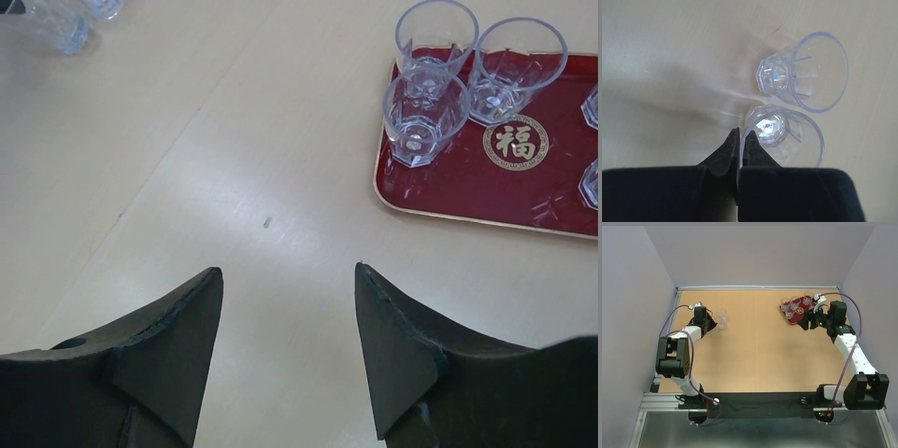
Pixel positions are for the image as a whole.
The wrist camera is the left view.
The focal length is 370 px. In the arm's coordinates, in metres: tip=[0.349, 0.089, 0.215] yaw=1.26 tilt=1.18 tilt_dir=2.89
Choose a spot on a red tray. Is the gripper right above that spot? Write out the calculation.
Red tray: at (450, 196)
Where the gripper would land: (328, 310)
Offset right in the image ≈ 0.112 m
Offset up in the image ≈ 0.095 m
Image right, in the arm's axes = (cos(yaw), sin(yaw)) = (cos(1.26), sin(1.26)) = (0.306, 0.952)
Image up, in the arm's axes = (-sin(yaw), cos(yaw)) = (-0.952, 0.306)
Move = offset right × image right + offset up × image up = 0.112 × (0.306, 0.952) + 0.095 × (-0.952, 0.306) = (-0.056, 0.136) m
Goal = tip + move = (0.349, 0.089) + (-0.056, 0.136) = (0.293, 0.225) m
Distance to move = √((-0.056)² + 0.136²) = 0.147 m
Lined up (within 0.02 m)? 0.147 ≥ 0.02, so no
